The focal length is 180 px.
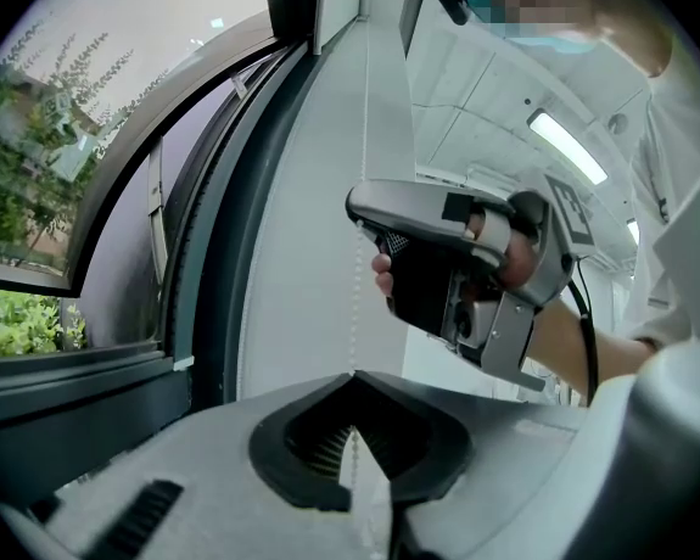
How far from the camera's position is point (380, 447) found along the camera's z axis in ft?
0.24

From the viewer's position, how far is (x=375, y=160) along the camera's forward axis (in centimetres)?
27.1

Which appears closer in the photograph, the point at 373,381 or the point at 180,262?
the point at 373,381

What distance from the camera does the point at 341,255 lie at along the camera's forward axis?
0.803ft

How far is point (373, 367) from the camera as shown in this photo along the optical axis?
0.23m

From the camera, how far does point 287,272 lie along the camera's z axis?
0.24 meters

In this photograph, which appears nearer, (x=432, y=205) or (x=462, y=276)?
(x=432, y=205)

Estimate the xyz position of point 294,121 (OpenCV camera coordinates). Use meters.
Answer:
(-0.101, -0.296, 0.272)

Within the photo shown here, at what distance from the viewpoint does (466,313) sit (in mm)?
102

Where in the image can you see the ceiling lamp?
(566, 149)

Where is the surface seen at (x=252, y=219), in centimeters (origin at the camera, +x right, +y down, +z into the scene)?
(-12.9, -8.1, 22.1)

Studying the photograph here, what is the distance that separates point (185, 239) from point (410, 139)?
15.10 inches

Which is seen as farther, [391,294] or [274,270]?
[274,270]

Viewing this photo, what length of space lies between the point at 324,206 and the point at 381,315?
17.3cm

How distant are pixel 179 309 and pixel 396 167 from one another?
35.7 centimetres

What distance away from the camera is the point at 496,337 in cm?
8.5

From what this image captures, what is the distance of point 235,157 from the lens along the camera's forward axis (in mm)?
198

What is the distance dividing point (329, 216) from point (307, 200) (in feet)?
0.14
